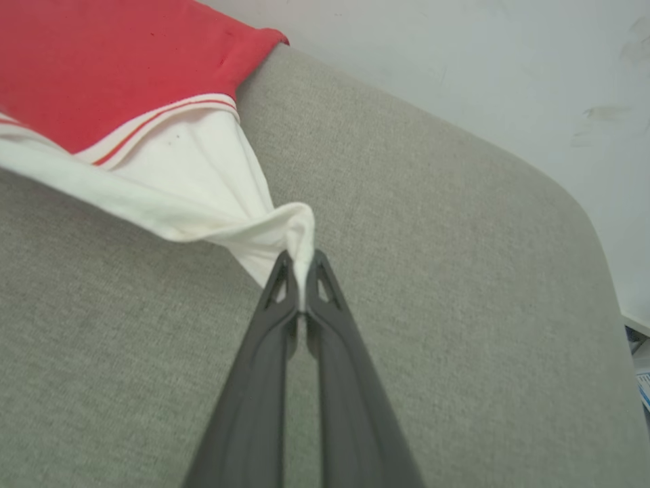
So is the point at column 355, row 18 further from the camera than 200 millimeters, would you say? yes
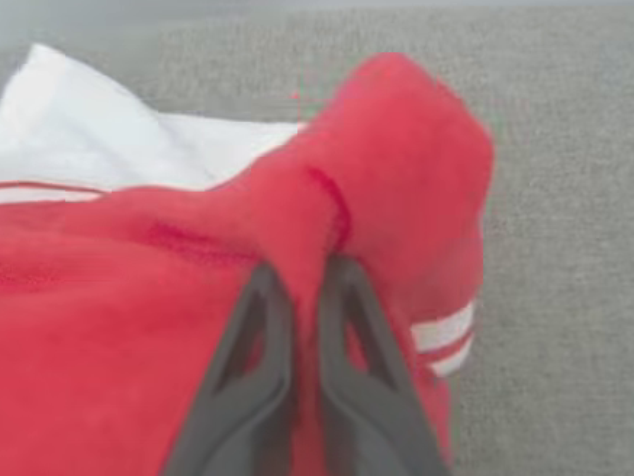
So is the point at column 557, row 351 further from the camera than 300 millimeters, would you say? no
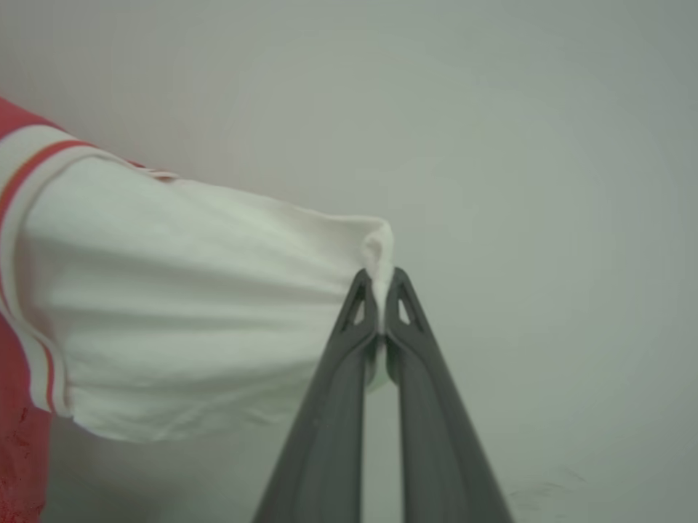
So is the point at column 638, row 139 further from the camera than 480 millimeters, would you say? no
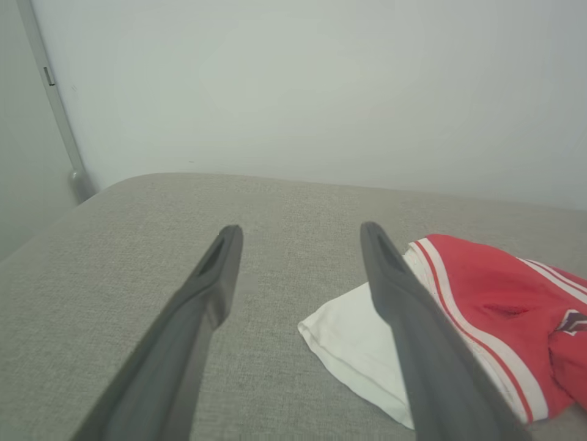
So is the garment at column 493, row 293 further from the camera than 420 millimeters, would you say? no
